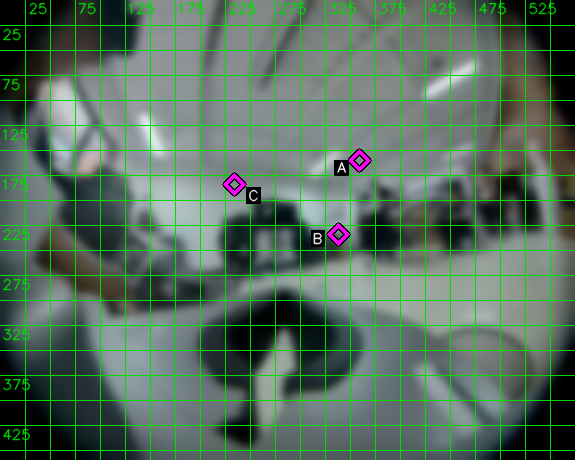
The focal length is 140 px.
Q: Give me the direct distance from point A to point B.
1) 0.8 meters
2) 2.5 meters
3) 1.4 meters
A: 2
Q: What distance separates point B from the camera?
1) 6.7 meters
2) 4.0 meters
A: 2
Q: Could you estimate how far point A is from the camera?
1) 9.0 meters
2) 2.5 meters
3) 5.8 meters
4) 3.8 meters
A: 4
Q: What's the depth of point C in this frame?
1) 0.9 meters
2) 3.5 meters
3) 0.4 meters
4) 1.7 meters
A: 2
